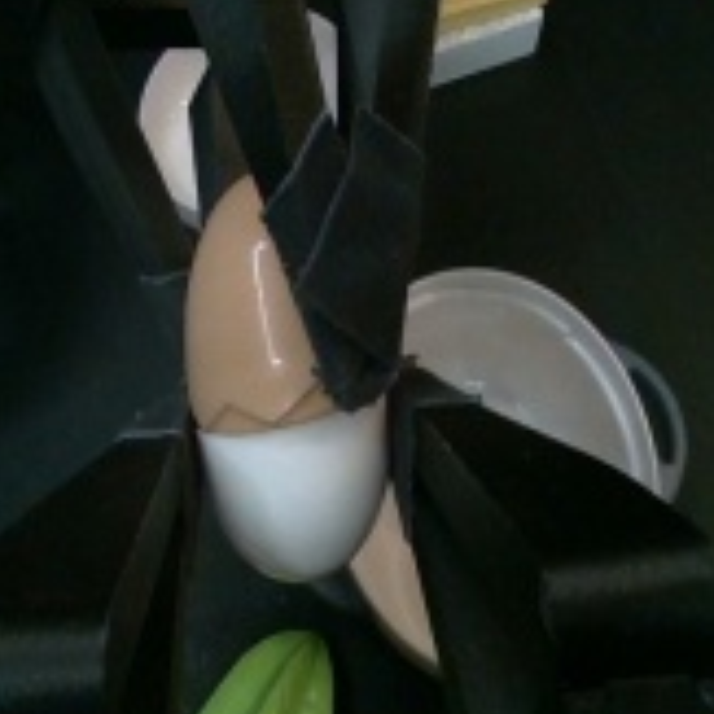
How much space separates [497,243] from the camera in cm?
30.9

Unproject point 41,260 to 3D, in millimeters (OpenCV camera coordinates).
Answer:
(-143, -33, 297)

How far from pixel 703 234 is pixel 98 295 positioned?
0.27m

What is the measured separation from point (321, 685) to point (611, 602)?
0.17 meters

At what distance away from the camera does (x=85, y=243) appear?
0.985ft

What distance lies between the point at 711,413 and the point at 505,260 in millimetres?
91

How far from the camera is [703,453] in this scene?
0.926 feet

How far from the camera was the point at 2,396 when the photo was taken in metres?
0.28

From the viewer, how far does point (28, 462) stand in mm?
268

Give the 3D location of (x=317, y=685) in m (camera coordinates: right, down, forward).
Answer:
(-0.013, 0.080, 0.229)

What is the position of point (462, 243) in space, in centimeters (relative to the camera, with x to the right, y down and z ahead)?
(4.6, -3.8, 30.8)

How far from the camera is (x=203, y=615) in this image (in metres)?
0.26

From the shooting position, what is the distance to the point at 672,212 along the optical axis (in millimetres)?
317

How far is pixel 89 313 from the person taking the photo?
0.949 ft

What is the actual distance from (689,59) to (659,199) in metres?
0.07

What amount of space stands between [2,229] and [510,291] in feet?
0.74

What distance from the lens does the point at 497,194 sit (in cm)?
31.6

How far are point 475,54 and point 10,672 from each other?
0.31 m
